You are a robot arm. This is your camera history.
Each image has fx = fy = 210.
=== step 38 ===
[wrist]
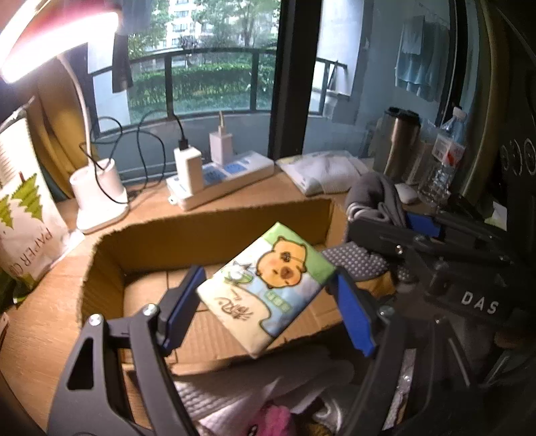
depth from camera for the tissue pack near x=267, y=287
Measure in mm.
96
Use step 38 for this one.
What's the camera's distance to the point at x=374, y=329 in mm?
64
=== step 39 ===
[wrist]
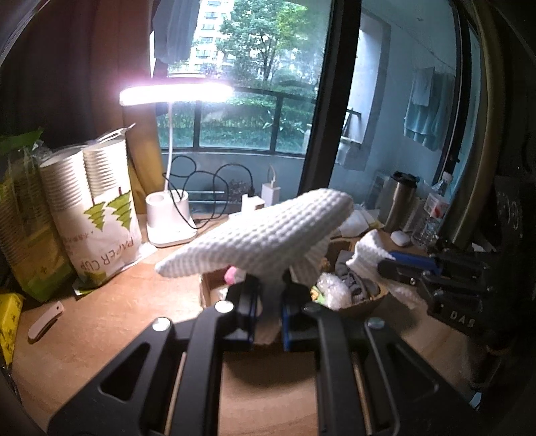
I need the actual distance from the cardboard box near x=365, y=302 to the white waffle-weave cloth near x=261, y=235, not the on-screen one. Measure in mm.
216
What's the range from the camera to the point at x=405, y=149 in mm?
1653
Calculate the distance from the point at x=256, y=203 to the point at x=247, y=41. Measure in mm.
427
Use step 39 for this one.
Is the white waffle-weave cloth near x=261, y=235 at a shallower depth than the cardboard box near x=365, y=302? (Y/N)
Y
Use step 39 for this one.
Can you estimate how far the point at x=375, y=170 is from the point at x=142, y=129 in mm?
2398
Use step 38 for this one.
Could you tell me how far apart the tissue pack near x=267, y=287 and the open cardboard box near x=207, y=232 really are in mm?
119
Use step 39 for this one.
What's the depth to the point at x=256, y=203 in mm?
401
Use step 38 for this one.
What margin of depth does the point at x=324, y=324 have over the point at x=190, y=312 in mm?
87
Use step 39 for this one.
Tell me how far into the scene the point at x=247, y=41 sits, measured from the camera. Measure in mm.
387
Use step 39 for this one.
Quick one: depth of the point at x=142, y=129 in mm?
313
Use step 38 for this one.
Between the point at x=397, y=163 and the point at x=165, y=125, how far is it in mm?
516
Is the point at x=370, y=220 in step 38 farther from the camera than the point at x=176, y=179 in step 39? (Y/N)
N
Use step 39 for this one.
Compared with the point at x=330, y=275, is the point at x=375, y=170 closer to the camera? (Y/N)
N
